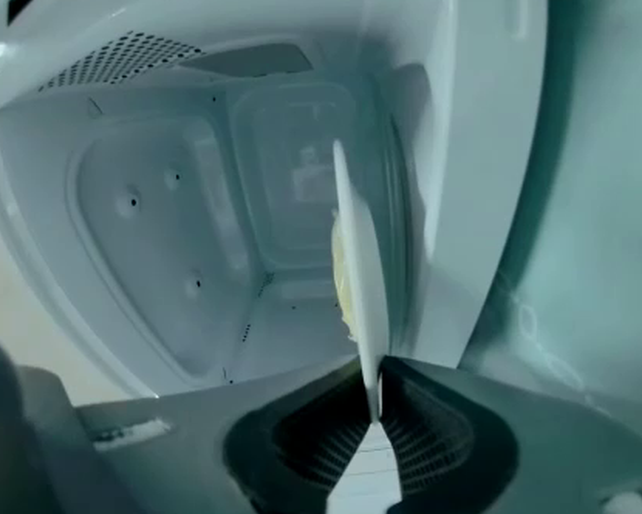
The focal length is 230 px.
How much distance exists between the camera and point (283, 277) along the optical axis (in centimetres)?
40.3

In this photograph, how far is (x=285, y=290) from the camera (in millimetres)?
386

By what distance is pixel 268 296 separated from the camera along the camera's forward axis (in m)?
0.377

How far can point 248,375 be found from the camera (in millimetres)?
269

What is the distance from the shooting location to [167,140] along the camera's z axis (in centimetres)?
23.4
